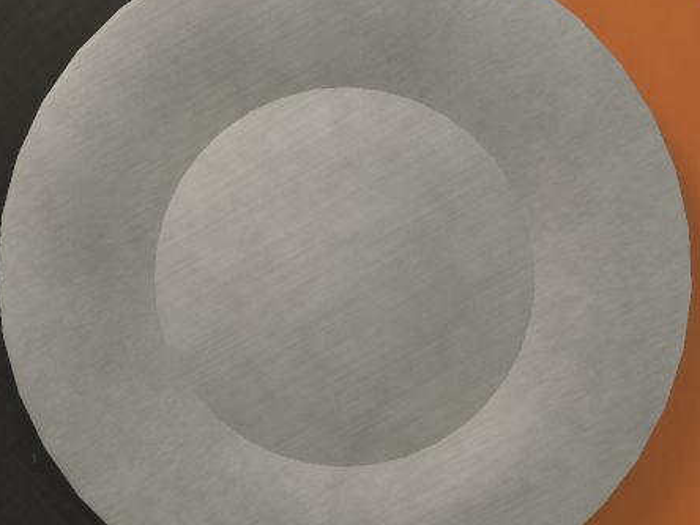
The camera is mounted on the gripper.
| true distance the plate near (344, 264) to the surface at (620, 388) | 5 inches |
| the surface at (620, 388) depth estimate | 11 inches |
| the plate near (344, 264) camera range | 11 inches |
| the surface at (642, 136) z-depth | 10 inches |
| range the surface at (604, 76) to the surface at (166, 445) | 9 inches |
